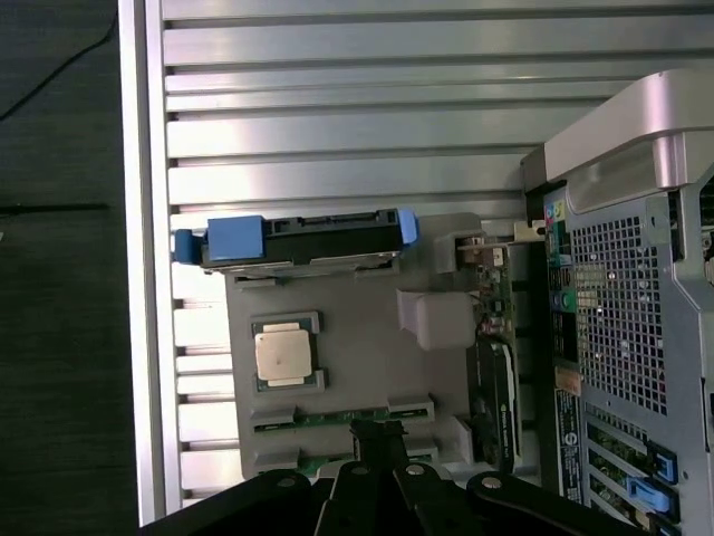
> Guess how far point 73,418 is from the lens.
I'd say 1190 millimeters.
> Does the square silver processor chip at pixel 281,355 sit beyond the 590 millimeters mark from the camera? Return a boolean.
false
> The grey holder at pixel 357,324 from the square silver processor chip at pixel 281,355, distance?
It's about 66 millimeters.
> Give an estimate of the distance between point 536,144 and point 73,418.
Just about 1335 millimeters.
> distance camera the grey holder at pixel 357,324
Close to 364 millimeters.
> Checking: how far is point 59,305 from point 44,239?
It comes to 190 millimeters.
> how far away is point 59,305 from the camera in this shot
1205 millimeters.
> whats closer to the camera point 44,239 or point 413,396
Point 413,396, I think.
